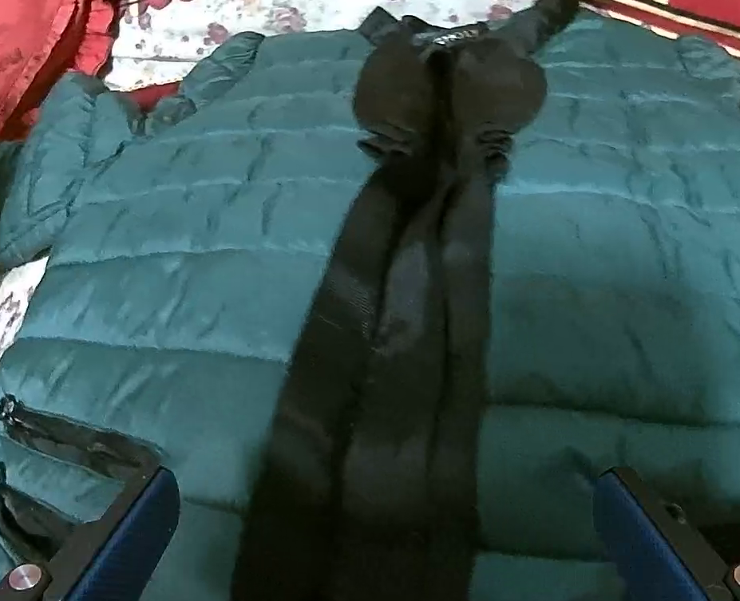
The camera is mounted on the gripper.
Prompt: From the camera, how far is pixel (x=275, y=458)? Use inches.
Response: approx. 5.5 inches

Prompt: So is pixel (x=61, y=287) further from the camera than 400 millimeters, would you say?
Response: no

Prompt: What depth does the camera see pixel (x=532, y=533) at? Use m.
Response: approx. 0.120 meters

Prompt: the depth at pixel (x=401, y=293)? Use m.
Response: approx. 0.174 meters

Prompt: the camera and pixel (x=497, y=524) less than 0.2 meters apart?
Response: yes

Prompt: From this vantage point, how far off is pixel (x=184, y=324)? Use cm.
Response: approx. 18.7 centimeters

